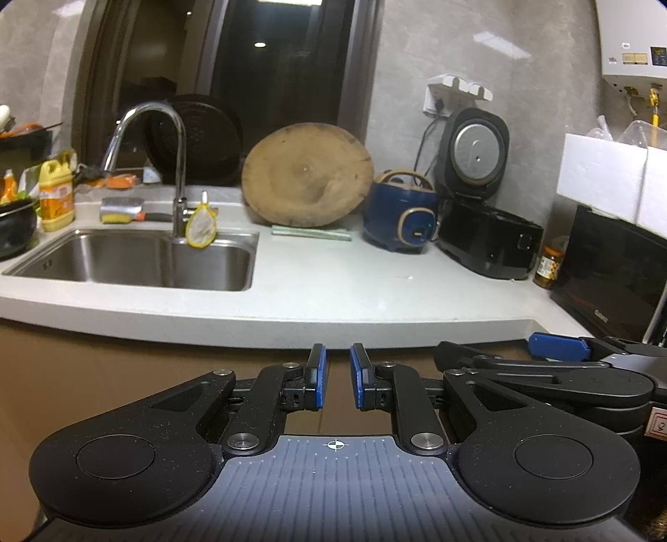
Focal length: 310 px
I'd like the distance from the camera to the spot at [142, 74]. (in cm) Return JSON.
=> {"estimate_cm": 83.2}
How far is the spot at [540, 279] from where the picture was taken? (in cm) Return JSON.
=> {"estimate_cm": 78.5}
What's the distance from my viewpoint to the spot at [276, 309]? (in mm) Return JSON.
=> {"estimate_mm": 496}
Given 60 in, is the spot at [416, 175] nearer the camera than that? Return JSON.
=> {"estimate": true}
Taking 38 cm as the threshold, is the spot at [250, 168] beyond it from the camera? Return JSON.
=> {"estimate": true}
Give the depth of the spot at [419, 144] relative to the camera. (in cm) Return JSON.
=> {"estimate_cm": 96.9}
